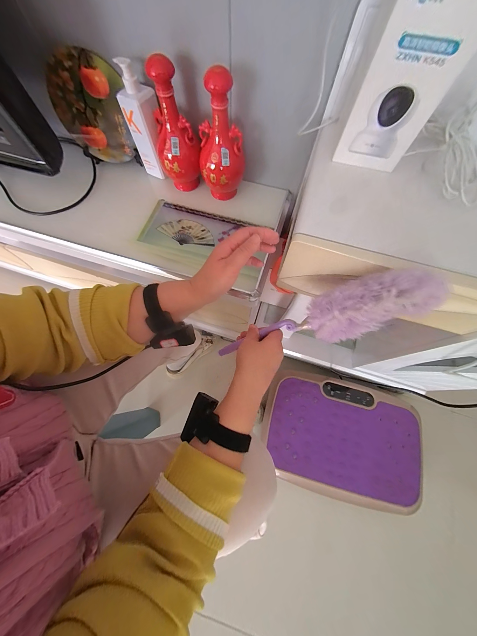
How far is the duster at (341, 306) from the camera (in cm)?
34.1
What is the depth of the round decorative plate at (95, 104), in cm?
49.8
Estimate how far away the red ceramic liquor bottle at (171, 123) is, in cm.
46.6
